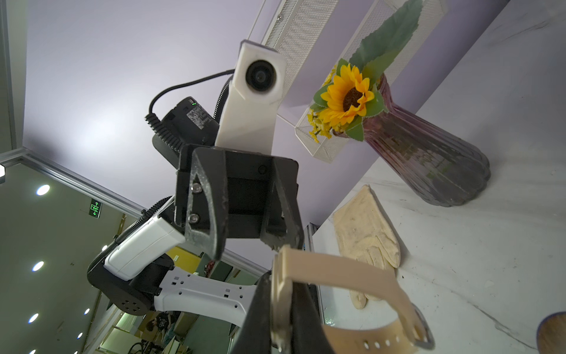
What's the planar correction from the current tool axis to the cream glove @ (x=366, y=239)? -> 18.3 cm right; 21.8 cm down
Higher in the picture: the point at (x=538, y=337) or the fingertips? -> the fingertips
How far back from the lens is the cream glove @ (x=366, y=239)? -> 42.2 cm
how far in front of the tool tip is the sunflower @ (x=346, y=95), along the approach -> 21.5 cm
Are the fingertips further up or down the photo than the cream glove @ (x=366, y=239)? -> down
